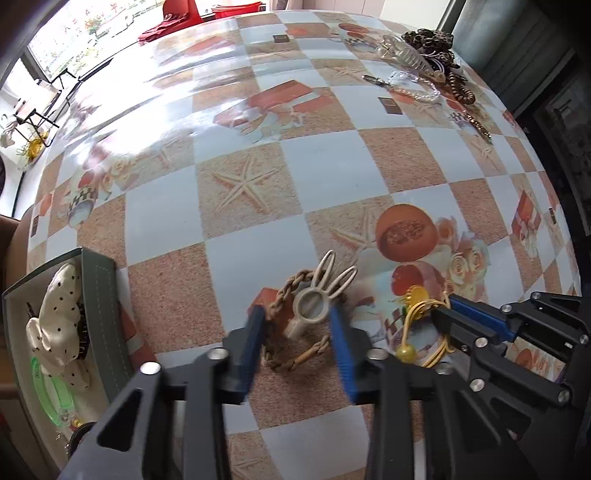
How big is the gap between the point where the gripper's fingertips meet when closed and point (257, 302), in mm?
25

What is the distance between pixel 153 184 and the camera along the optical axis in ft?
0.49

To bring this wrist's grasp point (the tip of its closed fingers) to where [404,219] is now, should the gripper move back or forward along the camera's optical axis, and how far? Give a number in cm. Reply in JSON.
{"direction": "forward", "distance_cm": 2.1}

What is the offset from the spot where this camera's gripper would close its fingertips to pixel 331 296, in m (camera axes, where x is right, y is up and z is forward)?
(0.019, 0.010, -0.005)

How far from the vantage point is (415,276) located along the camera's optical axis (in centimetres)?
14.3

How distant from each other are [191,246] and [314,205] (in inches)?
3.40

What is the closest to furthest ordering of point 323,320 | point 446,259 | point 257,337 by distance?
point 257,337, point 323,320, point 446,259

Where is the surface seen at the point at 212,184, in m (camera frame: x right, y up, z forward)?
(-0.061, 0.049, 0.150)

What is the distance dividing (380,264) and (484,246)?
111 mm

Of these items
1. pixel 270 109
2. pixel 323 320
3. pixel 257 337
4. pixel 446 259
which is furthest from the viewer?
pixel 270 109

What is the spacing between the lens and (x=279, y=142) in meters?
0.16

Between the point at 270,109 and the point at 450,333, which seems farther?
the point at 270,109

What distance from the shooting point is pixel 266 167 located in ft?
0.51

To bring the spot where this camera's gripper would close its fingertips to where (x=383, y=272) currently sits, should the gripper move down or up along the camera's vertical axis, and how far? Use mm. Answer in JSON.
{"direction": "up", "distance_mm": 21}

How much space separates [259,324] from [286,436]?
8.8cm

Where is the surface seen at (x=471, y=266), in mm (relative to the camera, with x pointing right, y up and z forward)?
(142, -11, 147)

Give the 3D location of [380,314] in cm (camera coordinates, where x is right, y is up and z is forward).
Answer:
(5.2, -4.0, 13.5)

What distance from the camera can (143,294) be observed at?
0.13m

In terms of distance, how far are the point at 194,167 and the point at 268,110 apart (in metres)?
0.08

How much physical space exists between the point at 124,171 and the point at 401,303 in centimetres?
24.7

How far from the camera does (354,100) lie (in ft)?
0.59

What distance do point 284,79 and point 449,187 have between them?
0.620 ft

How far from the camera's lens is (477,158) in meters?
0.18

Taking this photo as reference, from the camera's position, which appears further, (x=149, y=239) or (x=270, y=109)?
(x=270, y=109)

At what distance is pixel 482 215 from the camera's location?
15.9 cm

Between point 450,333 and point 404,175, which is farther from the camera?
point 404,175

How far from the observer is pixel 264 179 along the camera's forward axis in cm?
15.3
